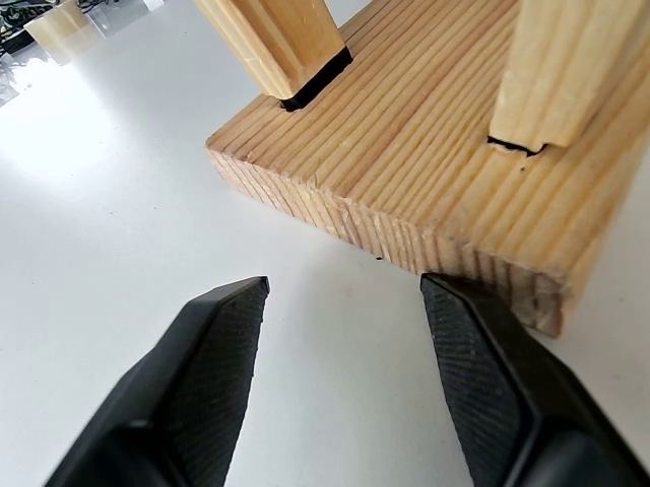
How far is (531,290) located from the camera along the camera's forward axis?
0.08m

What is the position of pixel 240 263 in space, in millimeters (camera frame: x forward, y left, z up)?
(129, 40, 0)

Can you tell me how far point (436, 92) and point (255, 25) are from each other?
73 millimetres

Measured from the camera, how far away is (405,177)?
96 mm

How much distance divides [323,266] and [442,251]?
0.05m

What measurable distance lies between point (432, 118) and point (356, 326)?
78 millimetres

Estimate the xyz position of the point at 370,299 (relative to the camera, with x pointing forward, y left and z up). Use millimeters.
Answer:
(104, -12, -12)

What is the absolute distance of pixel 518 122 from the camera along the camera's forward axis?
84 millimetres

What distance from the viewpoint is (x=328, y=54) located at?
13.8cm

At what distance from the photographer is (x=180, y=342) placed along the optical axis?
0.06m

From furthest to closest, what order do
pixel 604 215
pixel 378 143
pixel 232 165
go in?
pixel 232 165 > pixel 378 143 > pixel 604 215

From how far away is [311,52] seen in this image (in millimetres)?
133

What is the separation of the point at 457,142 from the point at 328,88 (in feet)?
0.24

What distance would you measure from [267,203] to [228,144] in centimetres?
3.2

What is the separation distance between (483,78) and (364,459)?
134 mm

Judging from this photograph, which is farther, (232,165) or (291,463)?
(232,165)

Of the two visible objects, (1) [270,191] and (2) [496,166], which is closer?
(2) [496,166]

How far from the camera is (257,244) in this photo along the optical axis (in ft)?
0.43

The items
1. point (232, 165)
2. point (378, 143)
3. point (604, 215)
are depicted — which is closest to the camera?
point (604, 215)

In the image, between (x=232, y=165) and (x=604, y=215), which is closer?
(x=604, y=215)

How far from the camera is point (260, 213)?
0.14 metres

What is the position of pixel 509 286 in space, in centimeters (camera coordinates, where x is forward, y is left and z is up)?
(7.9, -4.5, -0.6)

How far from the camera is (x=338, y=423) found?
0.09 m
